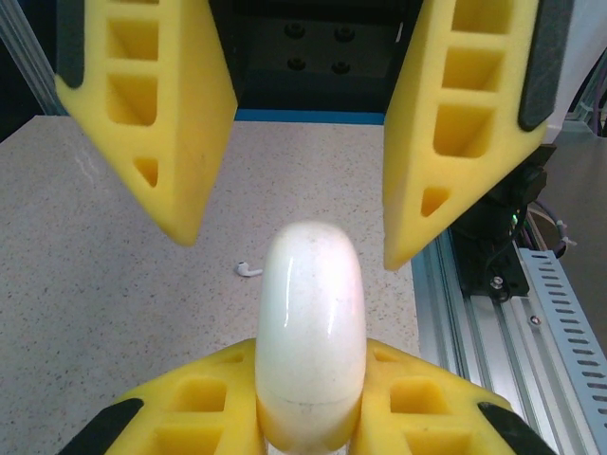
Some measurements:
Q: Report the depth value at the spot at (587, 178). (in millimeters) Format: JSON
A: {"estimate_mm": 533}
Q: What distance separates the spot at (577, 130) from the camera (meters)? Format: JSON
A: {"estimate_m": 0.62}
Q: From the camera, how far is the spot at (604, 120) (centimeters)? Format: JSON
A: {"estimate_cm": 60}
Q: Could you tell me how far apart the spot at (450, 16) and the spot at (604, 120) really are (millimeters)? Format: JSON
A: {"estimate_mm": 727}
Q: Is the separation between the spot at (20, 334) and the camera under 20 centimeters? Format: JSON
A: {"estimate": false}
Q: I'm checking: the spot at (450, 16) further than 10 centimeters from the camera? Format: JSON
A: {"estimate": false}
